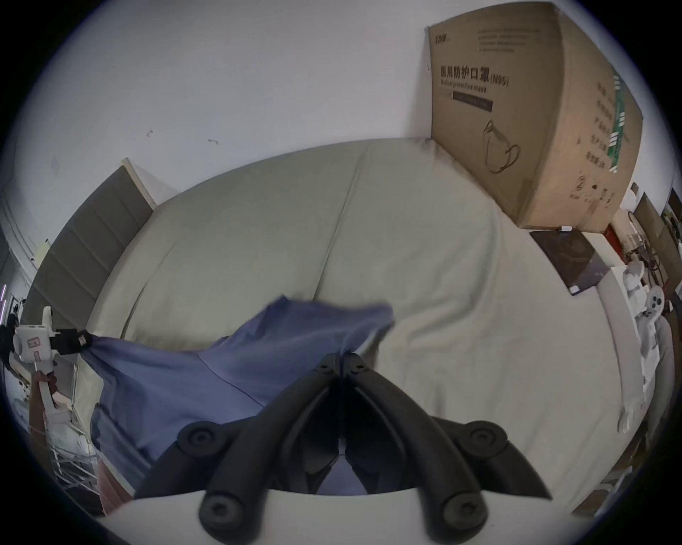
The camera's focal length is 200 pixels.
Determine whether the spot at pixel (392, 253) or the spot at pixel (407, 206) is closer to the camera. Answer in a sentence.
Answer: It's the spot at pixel (392, 253).
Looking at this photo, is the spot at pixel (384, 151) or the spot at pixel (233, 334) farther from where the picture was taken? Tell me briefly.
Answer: Looks like the spot at pixel (384, 151).
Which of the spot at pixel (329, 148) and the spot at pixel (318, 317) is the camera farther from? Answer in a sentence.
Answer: The spot at pixel (329, 148) lies farther out.
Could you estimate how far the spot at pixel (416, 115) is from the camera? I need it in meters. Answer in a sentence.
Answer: It's 0.618 m away.
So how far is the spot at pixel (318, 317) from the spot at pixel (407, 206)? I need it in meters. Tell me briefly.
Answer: Straight line: 0.281 m.
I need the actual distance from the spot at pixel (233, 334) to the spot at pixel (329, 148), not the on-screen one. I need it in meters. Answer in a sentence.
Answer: My estimate is 0.704 m.
